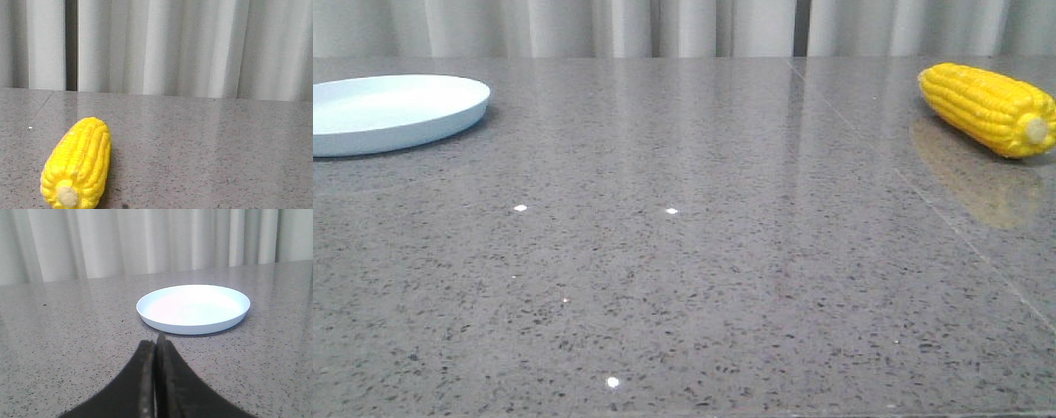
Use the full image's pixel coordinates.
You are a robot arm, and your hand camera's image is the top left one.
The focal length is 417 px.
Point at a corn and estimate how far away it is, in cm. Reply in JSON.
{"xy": [75, 168], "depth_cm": 31.0}
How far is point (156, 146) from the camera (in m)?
0.483
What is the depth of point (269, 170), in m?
0.430
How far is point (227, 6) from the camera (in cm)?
65.3
